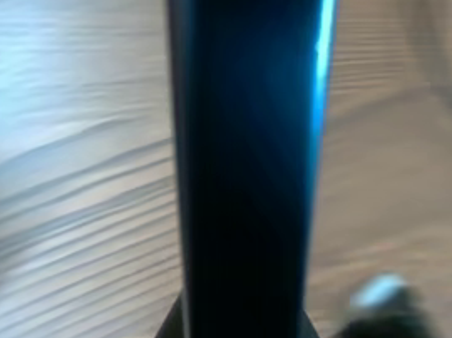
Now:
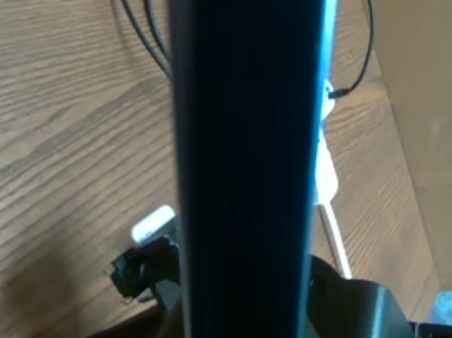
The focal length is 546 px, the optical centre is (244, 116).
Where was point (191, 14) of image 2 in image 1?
on the gripper
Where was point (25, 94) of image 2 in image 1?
hidden
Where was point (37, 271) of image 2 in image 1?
hidden
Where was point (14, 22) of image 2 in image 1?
hidden
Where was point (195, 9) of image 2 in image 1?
on the gripper
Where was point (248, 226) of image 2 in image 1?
on the gripper
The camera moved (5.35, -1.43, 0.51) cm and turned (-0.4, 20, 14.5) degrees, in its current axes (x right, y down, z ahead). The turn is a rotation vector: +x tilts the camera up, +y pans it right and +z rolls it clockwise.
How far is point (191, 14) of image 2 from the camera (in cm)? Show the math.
In image 1: it moves with the camera, so can't triangulate
Estimated depth ≈ 4.4 cm
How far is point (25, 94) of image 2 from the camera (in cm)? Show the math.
In image 1: hidden, so can't triangulate
Estimated depth ≈ 36.6 cm
